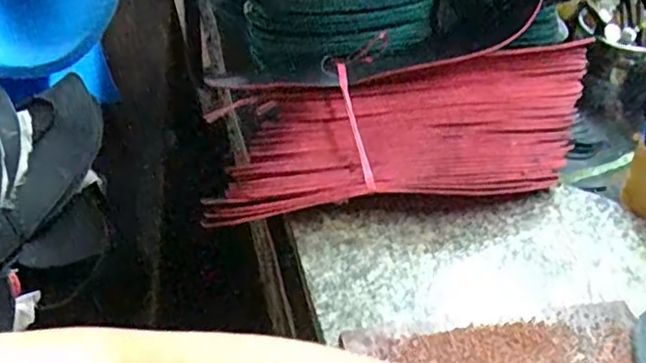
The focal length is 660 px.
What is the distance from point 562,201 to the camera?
0.503 meters

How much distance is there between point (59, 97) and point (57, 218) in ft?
0.477

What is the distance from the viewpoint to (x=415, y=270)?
443 millimetres

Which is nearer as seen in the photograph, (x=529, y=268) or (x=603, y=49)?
(x=529, y=268)

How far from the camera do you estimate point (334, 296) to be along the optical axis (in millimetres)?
421

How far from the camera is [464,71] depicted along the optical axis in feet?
1.638

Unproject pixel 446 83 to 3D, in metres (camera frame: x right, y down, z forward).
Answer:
(0.092, -0.073, 0.494)

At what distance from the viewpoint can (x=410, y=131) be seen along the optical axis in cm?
47.7

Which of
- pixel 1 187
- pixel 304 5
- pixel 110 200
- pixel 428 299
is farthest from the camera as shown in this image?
pixel 110 200

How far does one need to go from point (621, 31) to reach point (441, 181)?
0.252 meters

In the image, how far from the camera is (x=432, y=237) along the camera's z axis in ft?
1.532

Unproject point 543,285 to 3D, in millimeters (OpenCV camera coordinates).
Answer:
(148, 70, 442)

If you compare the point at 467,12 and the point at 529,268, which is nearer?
the point at 529,268

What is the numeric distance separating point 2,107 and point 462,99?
0.543 meters

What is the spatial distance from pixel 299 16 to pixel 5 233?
41.7 centimetres

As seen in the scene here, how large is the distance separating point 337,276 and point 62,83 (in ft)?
1.723

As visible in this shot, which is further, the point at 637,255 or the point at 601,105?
the point at 601,105

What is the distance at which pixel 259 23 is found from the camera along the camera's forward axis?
0.543 metres

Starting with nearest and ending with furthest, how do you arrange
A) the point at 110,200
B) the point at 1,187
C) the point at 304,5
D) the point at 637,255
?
the point at 637,255, the point at 304,5, the point at 1,187, the point at 110,200

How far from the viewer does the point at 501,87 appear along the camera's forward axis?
49.8 centimetres

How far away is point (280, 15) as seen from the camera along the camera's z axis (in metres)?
0.530

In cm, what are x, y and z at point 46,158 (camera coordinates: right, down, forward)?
(-31.3, -2.6, 74.8)

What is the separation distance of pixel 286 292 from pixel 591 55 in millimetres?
362
